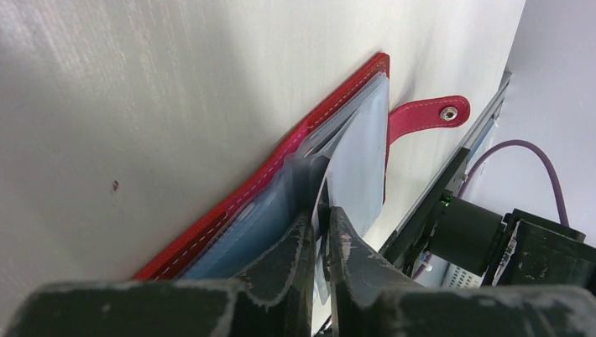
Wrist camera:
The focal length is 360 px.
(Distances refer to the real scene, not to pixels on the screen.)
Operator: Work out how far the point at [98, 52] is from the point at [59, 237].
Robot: 3.8 cm.
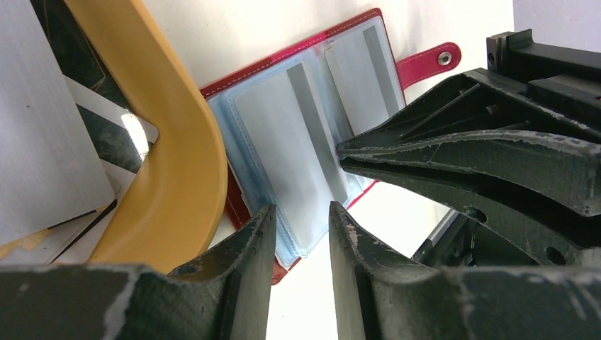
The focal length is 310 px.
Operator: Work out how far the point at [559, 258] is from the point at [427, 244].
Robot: 17.9 cm.
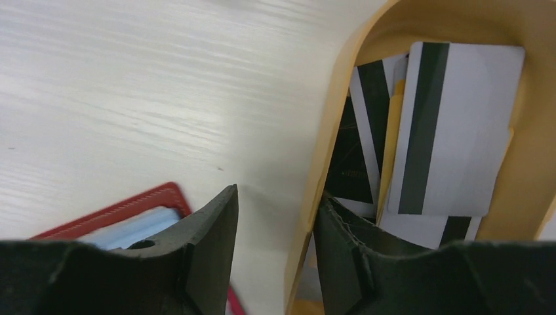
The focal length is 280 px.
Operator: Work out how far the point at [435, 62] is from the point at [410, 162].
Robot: 4.7 cm.
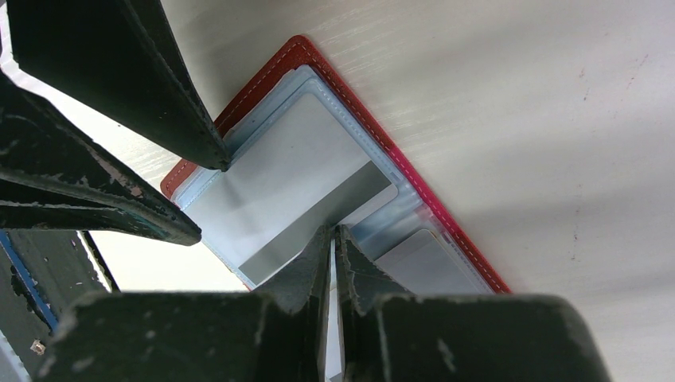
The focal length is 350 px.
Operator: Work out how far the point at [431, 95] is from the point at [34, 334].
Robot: 28.9 cm.
